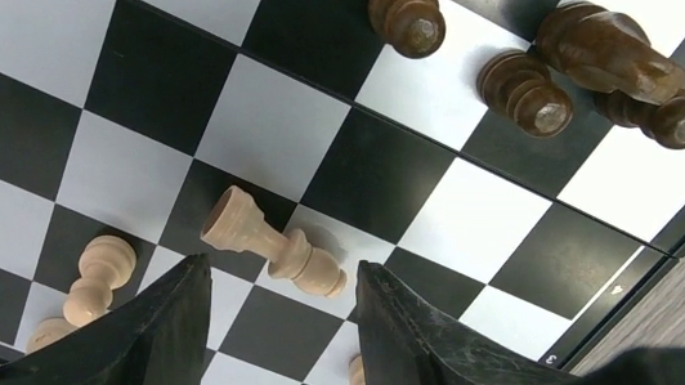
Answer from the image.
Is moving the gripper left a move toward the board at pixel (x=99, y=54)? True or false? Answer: true
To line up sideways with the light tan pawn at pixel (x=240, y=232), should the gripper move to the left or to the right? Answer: left
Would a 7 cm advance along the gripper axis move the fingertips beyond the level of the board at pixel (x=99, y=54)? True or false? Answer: true
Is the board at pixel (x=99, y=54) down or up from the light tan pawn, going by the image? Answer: up
